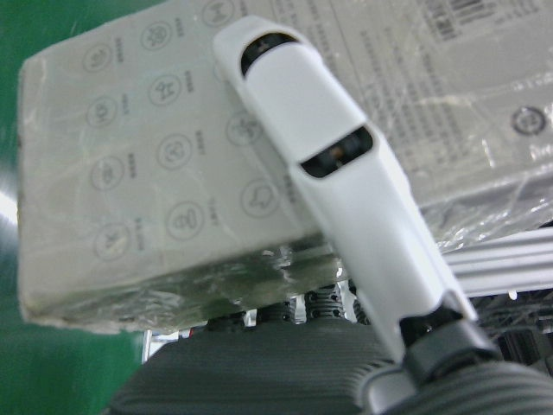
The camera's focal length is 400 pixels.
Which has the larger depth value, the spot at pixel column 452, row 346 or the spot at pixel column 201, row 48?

The spot at pixel column 201, row 48

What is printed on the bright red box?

The box isn't bright red but a pale grey-beige, and it is printed with round icons and small text.

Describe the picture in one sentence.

A white gripper finger with black parts reaches over a plastic-wrapped, pale box printed with rows of round icons, with a green surface at the left.

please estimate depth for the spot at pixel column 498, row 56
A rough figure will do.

11 centimetres

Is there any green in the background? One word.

Yes

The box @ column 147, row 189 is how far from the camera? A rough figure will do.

12 centimetres

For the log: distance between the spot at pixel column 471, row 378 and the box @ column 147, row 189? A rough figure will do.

9 centimetres

